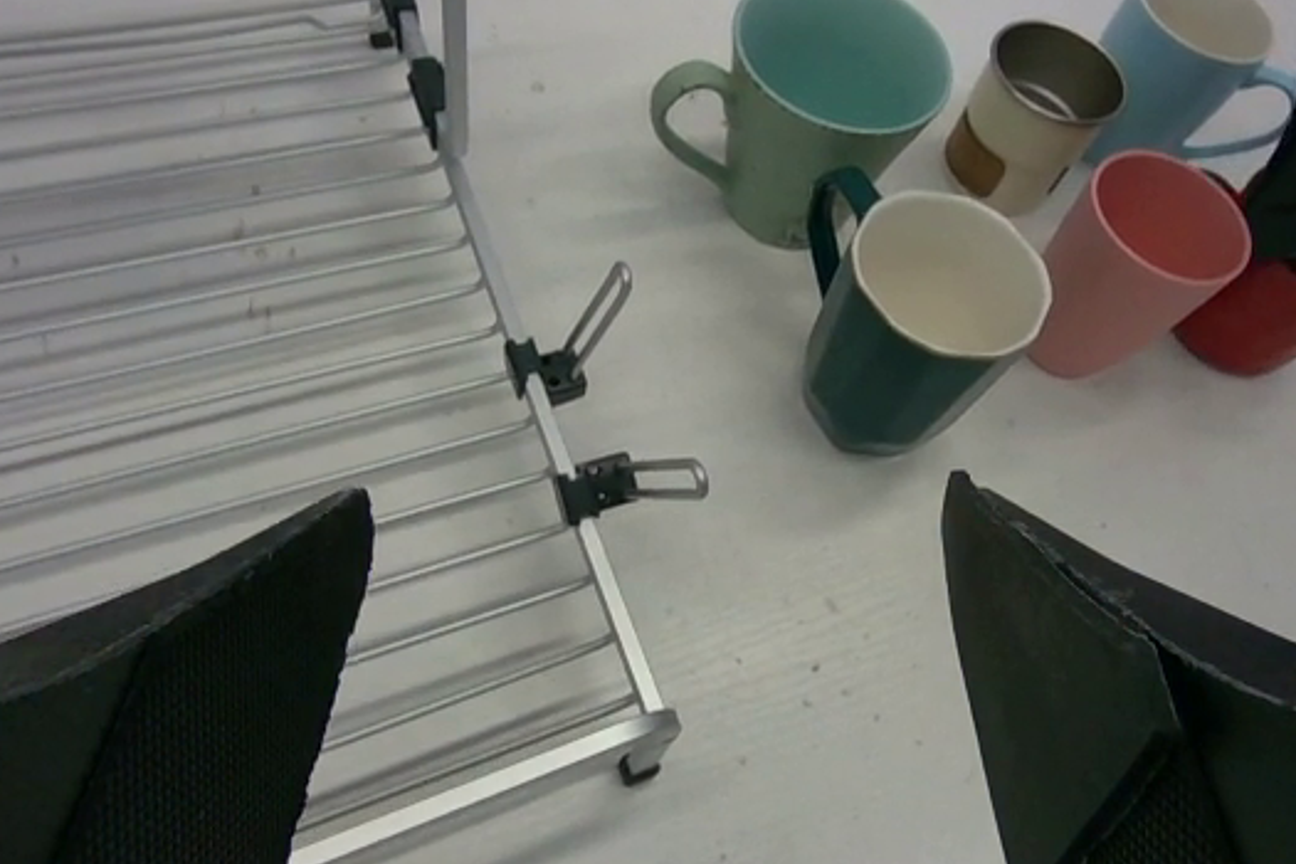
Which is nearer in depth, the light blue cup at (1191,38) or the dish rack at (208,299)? It looks like the dish rack is nearer.
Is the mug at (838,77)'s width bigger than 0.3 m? no
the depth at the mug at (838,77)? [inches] It's about 19.7 in away.
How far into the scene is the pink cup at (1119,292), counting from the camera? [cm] Depth: 43.3 cm.
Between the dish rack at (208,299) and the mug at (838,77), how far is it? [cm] Straight line: 32.6 cm.
